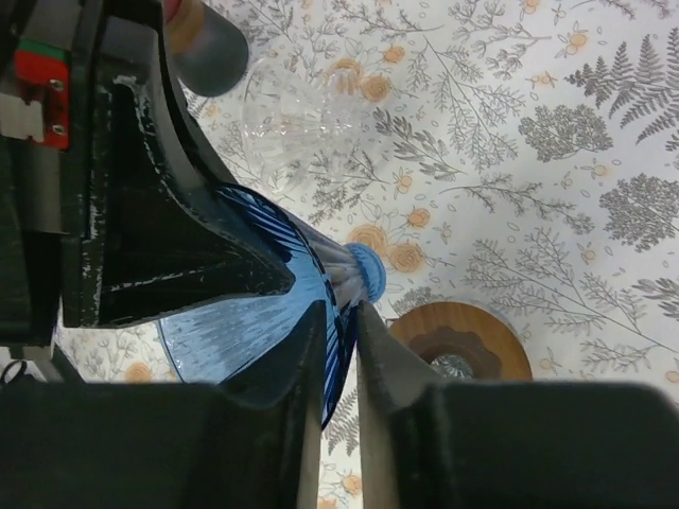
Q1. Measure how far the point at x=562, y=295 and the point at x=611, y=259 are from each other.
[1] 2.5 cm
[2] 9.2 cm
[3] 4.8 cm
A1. 3

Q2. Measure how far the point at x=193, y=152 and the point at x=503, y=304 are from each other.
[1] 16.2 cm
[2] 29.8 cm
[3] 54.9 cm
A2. 2

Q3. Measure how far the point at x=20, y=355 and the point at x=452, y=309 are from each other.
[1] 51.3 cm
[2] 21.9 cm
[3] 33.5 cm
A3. 2

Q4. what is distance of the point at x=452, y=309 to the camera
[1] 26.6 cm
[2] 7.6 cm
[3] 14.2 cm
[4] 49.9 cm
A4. 1

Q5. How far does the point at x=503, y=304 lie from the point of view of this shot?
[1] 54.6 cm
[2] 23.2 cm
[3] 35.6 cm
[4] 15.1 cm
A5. 3

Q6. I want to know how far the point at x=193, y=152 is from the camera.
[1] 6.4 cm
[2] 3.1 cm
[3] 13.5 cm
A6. 3

